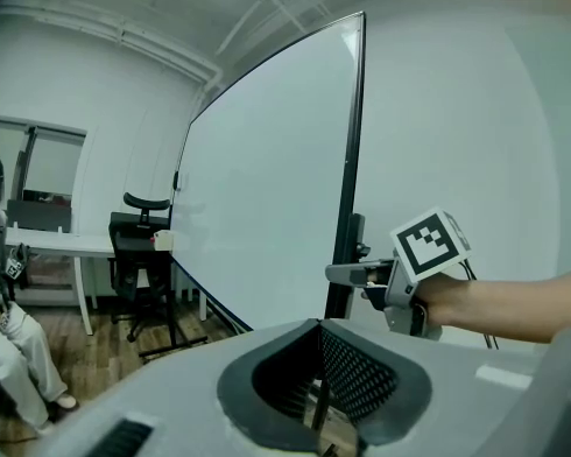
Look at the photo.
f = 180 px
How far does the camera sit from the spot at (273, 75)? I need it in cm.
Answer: 49.1 cm.
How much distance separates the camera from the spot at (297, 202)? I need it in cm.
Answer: 35.9 cm.
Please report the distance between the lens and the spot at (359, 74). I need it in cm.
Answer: 28.6 cm.
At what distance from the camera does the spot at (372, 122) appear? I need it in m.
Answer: 0.827 m.
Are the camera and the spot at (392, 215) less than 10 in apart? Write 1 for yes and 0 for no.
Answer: 0
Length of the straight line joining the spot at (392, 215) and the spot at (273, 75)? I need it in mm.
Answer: 744 mm.
